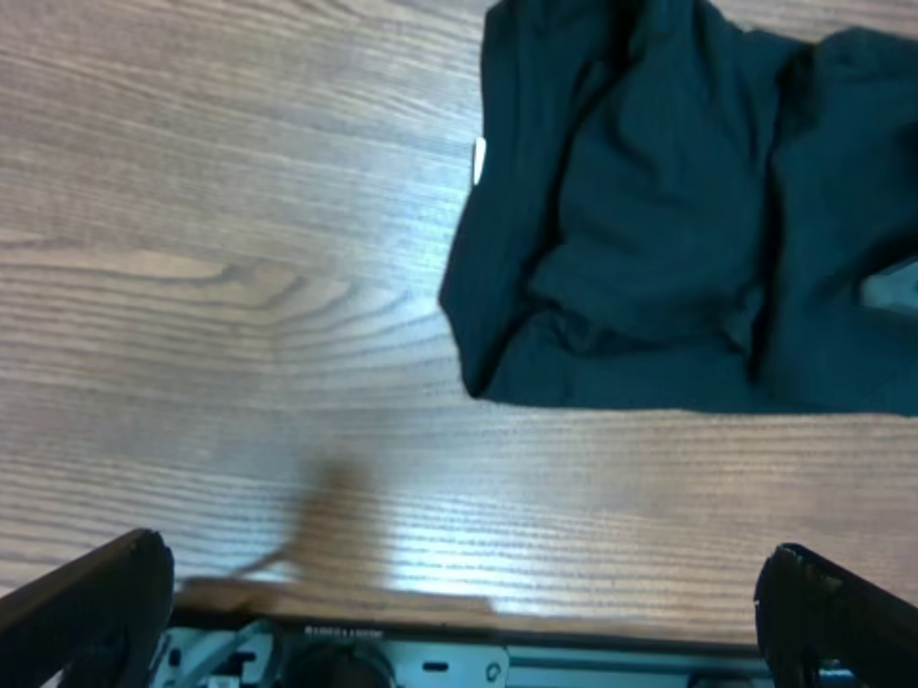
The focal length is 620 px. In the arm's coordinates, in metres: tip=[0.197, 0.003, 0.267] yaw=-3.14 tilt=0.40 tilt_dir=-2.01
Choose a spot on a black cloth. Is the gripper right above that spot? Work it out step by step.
Black cloth: pixel (727, 165)
Spot straight below the gripper: (382, 354)
Error right in the picture ≈ 0.202 m
Error up in the picture ≈ 0.115 m
Picture right, in the arm's axes = (cos(yaw), sin(yaw)) = (cos(-3.14), sin(-3.14)) = (-1.000, -0.002)
Picture up, in the arm's axes = (-sin(yaw), cos(yaw)) = (0.002, -1.000)
Move = error right × picture right + error up × picture up = 0.202 × (-1.000, -0.002) + 0.115 × (0.002, -1.000) = (-0.202, -0.115) m
New position = tip + move = (0.197, 0.003) + (-0.202, -0.115) = (-0.005, -0.112) m
Length of the move = √((-0.202)² + (-0.115)²) = 0.232 m
Lined up (within 0.02 m)? 0.232 ≥ 0.02, so no
